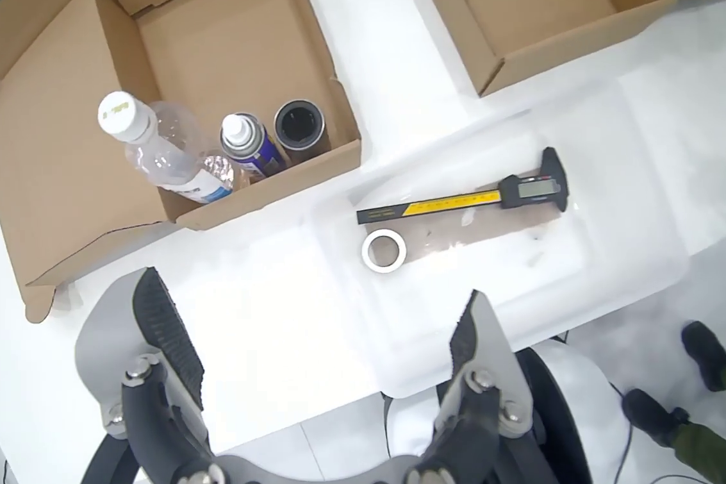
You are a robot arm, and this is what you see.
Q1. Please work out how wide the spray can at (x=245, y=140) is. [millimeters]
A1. It measures about 40 mm.

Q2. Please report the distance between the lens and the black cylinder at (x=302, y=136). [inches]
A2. The depth is 12.3 in.

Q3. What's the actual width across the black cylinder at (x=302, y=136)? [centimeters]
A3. Close to 4.9 cm.

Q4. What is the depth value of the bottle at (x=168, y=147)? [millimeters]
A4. Maybe 233 mm.

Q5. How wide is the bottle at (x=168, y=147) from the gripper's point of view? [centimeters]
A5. I'd say 6.1 cm.

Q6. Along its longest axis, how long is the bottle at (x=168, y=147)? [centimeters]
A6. Probably 12.5 cm.

